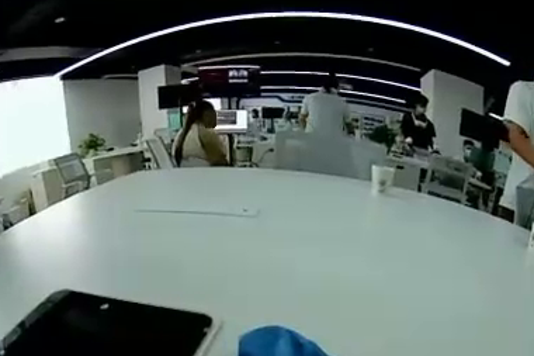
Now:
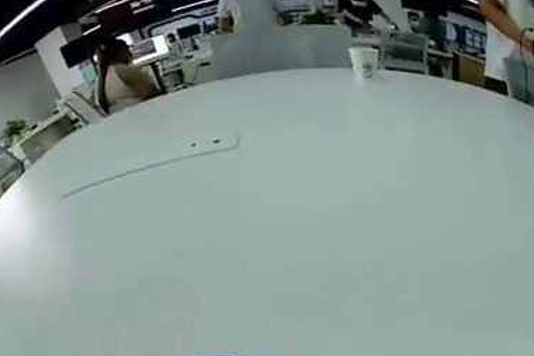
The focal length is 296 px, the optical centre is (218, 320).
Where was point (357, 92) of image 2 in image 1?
[369, 201]
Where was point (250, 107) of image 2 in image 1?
[279, 195]
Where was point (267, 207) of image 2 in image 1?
[251, 248]
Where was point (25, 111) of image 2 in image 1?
[109, 132]
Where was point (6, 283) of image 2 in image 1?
[75, 244]
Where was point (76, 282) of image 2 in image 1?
[128, 254]
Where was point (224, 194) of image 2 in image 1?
[231, 237]
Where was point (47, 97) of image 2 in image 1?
[131, 127]
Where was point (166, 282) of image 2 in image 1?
[181, 264]
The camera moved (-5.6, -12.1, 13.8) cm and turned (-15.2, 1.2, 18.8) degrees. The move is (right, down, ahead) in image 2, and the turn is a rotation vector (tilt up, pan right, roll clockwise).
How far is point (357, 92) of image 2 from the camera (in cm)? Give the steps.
Match in image 1: (369, 201)
Lens distortion: too large to triangulate
Depth by eye ≈ 41.5 cm
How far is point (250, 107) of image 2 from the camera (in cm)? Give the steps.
Match in image 1: (279, 195)
Lens distortion: too large to triangulate
Depth by eye ≈ 43.7 cm
